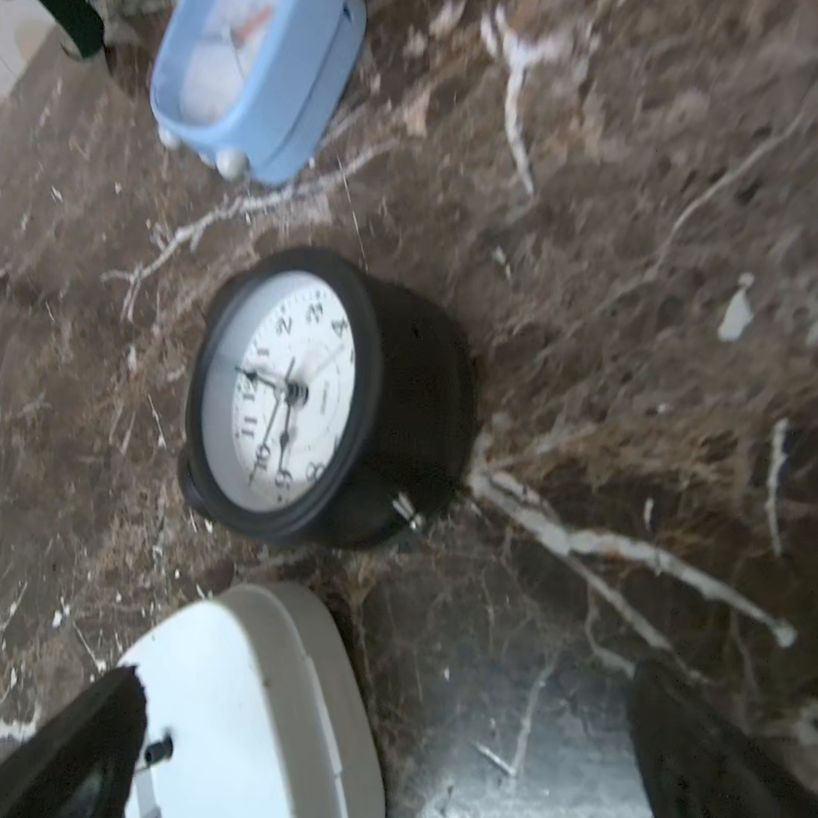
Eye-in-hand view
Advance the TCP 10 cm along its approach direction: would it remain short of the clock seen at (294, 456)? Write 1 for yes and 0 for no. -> 0
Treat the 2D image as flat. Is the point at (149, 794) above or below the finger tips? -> In the 2D image, the point at (149, 794) is below the finger tips.
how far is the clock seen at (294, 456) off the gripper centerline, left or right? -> That's 2.7 cm left.
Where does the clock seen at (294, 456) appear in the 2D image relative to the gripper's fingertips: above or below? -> In the 2D image, the clock seen at (294, 456) is above the gripper's fingertips.
